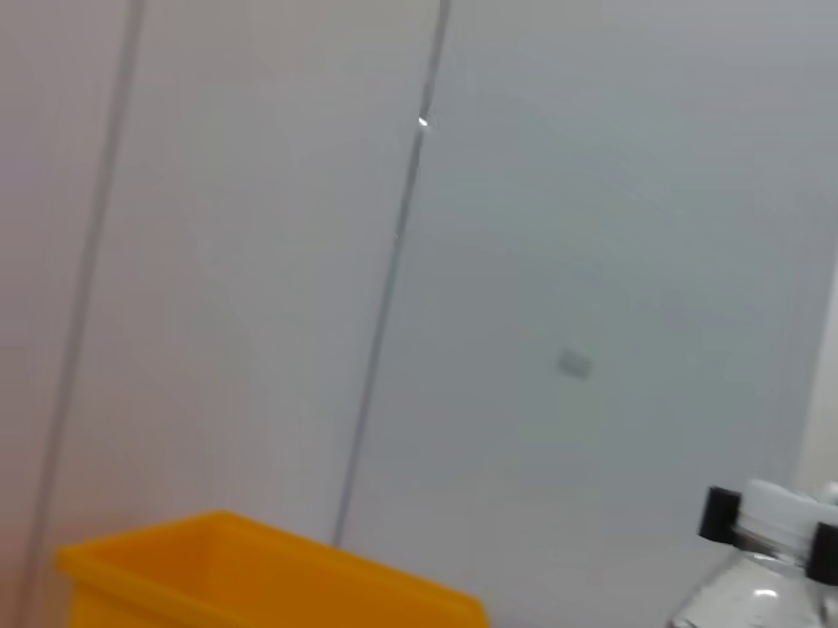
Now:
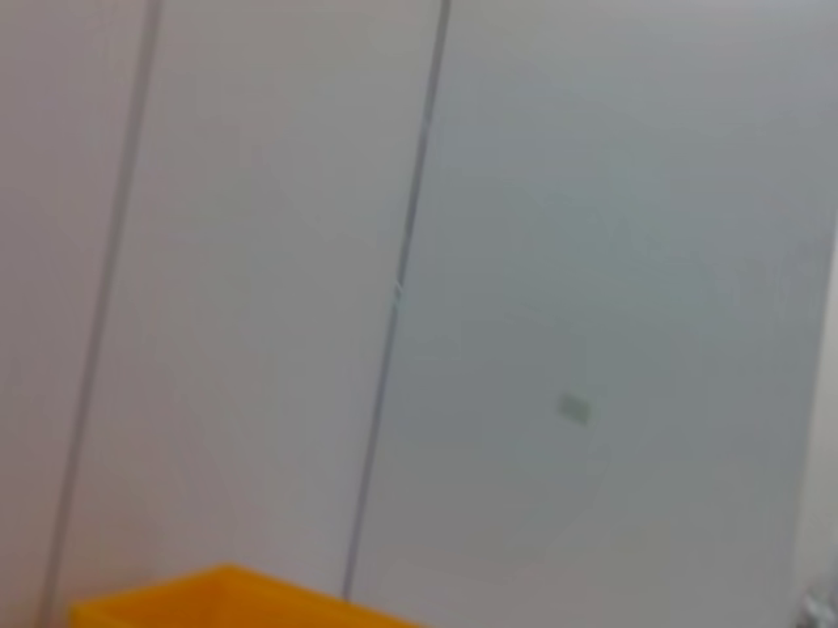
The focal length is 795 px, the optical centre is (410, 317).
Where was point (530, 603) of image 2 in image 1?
[510, 539]
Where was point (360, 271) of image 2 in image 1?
[349, 200]
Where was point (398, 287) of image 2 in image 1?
[388, 218]
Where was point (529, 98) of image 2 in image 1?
[532, 22]
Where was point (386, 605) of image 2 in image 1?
[367, 536]
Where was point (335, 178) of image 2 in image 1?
[326, 99]
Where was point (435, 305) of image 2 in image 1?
[425, 238]
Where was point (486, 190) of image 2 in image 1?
[482, 119]
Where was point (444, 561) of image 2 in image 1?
[426, 496]
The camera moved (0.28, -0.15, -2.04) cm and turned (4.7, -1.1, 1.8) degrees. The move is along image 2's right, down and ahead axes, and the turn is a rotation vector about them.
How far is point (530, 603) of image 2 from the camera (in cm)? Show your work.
Same point in image 1: (510, 539)
Lens distortion: small
Corrected for the turn = (510, 539) rotated by (-4.7, 1.1, -1.8) degrees = (537, 608)
Parallax in x = 537 - 530 = 7 px, too small to triangulate
Depth by eye ≈ 75.9 cm
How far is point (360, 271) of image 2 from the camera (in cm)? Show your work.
Same point in image 1: (349, 200)
Lens distortion: small
Corrected for the turn = (349, 200) rotated by (-4.7, 1.1, -1.8) degrees = (362, 268)
Parallax in y = 268 - 271 = -3 px, too small to triangulate
Depth by eye ≈ 73.6 cm
